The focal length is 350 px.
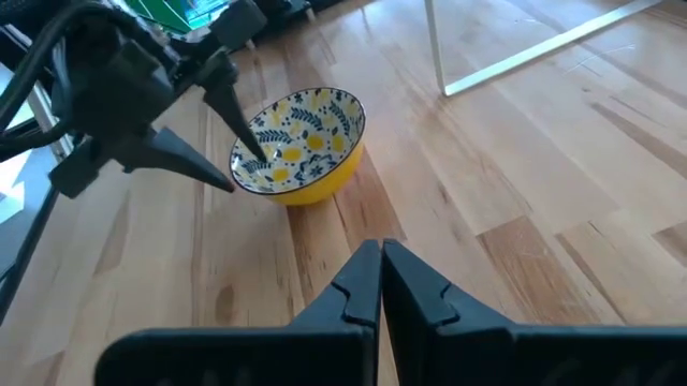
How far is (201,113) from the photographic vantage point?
0.478 metres

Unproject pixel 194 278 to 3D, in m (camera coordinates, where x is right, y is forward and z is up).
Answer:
(-0.135, 0.302, -0.073)

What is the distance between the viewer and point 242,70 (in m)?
0.518

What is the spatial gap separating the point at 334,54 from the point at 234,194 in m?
0.236

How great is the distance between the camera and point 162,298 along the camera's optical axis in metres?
0.300

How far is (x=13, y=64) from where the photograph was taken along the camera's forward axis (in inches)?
19.55

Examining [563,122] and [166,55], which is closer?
[166,55]

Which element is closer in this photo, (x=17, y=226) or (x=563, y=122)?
(x=563, y=122)

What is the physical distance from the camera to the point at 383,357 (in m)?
0.215

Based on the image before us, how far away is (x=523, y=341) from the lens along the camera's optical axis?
35 mm

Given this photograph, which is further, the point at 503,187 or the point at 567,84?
the point at 567,84

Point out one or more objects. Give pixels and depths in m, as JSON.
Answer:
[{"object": "bowl", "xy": [297, 147], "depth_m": 0.334}]

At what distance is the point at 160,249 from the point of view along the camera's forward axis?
0.339 meters

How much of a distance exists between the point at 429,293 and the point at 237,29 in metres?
0.224

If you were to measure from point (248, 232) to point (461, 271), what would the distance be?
0.187 metres

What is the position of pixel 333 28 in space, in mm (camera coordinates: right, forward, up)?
(-25, 507, 242)

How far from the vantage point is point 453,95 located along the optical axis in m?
0.338

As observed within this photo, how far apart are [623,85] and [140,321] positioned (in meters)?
0.446
